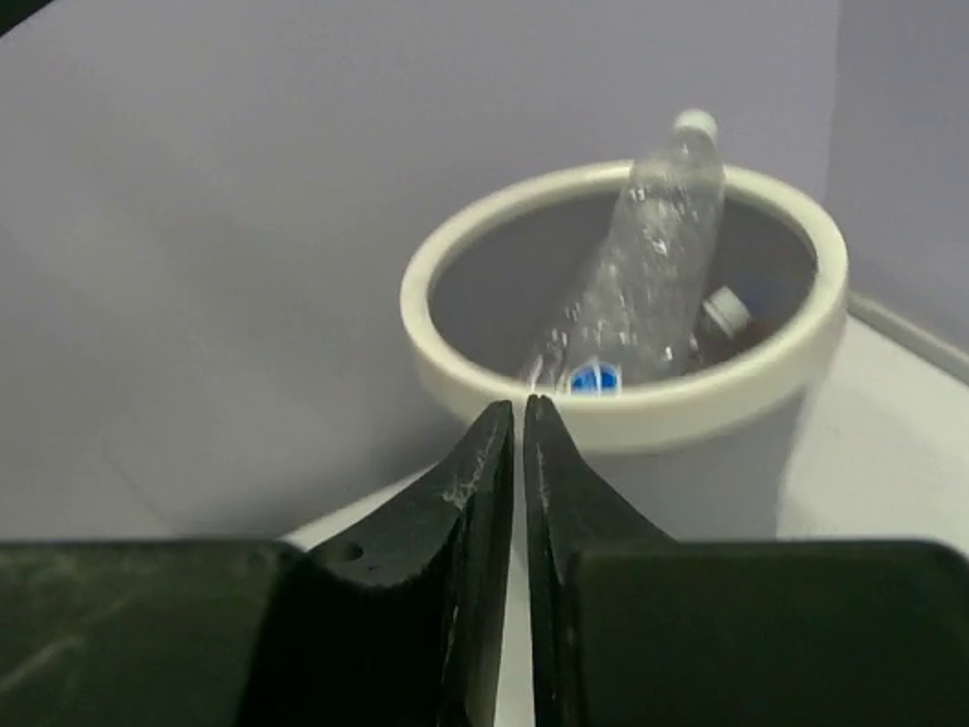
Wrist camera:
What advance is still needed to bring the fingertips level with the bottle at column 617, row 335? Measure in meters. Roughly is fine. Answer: Looks like 0.24 m.
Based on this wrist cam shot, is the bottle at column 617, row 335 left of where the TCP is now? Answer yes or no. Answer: No
